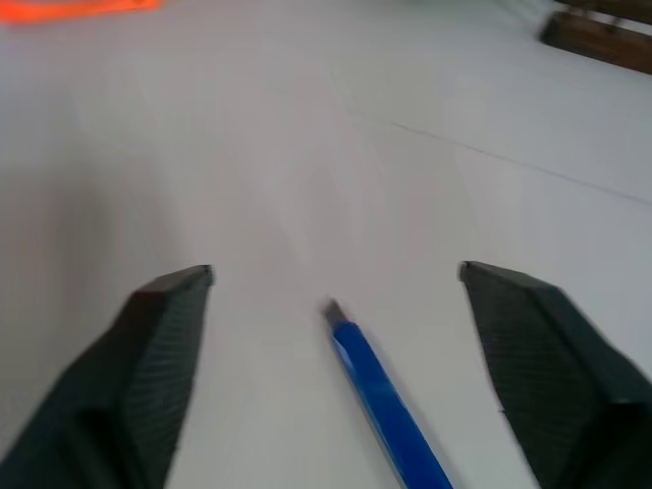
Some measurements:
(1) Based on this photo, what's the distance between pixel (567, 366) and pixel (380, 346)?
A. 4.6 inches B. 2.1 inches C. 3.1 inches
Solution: A
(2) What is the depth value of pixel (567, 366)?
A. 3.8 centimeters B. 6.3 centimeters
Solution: B
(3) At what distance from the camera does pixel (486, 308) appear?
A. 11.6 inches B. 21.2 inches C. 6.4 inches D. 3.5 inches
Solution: D
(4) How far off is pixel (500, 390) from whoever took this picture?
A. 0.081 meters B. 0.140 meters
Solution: A
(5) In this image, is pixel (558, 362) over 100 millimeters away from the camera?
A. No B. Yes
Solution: A
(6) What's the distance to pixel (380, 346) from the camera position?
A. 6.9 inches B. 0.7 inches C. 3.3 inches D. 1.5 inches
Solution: A
